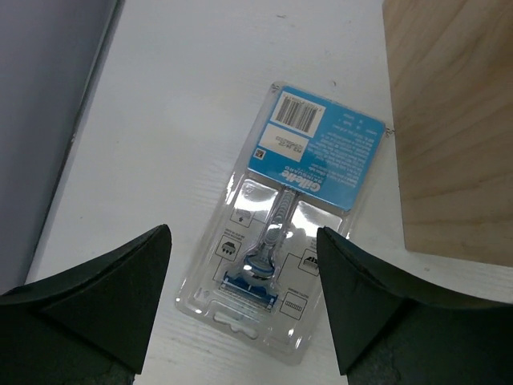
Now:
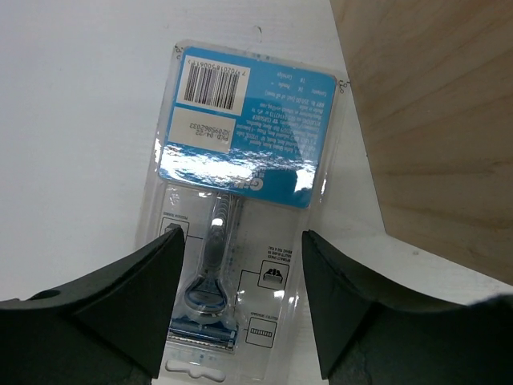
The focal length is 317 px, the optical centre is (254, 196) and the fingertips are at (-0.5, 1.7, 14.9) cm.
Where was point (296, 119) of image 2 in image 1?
[351, 147]
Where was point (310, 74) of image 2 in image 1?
[367, 119]
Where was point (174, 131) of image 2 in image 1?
[264, 139]
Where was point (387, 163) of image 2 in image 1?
[413, 190]
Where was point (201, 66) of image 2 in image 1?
[292, 99]
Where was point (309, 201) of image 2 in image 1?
[350, 207]
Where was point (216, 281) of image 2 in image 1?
[269, 255]
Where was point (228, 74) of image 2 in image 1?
[309, 108]
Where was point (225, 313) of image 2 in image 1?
[271, 280]
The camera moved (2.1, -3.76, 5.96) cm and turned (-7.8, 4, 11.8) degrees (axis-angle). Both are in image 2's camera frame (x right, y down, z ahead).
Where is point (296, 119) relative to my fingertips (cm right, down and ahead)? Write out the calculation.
Same point in image 1: (351, 147)
Lens distortion: small
Without the rotation = (351, 147) rotated by (7.8, -4, -11.8) degrees = (314, 86)
Disparity in y = 86 − 119 = -33 px
Pixels from centre = 86 − 196 = -110 px
Depth = (focal length × move down − pixels from centre × move ahead) ÷ disparity = (317 × (-3.76) − (-110) × 5.96) ÷ (-33) = (-1191.92 − (-655.6)) ÷ (-33) = -536.32 ÷ (-33) = 16.3 cm
Right of the camera = (x − centre x) × depth ÷ focal length = (296 − 254) × 16.3 ÷ 317 = 2.2 cm
Down from the camera = (y − centre y) × depth ÷ focal length = (119 − 196) × 16.3 ÷ 317 = -4.0 cm
From the fingertips = (right, down, depth) − fingertips = (2.2, -4.0, 16.3) − (-0.5, 1.7, 14.9) = (2.7, -5.7, 1.4) cm
Between the fingers? no
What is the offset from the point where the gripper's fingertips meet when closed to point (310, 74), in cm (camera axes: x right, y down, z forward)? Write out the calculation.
Same point in image 1: (367, 119)
Lens distortion: small
Without the rotation = (367, 119) rotated by (7.8, -4, -11.8) degrees = (325, 54)
Disparity in y = 54 − 74 = -20 px
Pixels from centre = 54 − 196 = -142 px
Depth = (focal length × move down − pixels from centre × move ahead) ÷ disparity = (317 × (-3.76) − (-142) × 5.96) ÷ (-20) = (-1191.92 − (-846.32)) ÷ (-20) = -345.6 ÷ (-20) = 17.3 cm
Right of the camera = (x − centre x) × depth ÷ focal length = (310 − 254) × 17.3 ÷ 317 = 3.1 cm
Down from the camera = (y − centre y) × depth ÷ focal length = (74 − 196) × 17.3 ÷ 317 = -6.7 cm
From the fingertips = (right, down, depth) − fingertips = (3.1, -6.7, 17.3) − (-0.5, 1.7, 14.9) = (3.6, -8.4, 2.4) cm
Between the fingers? no
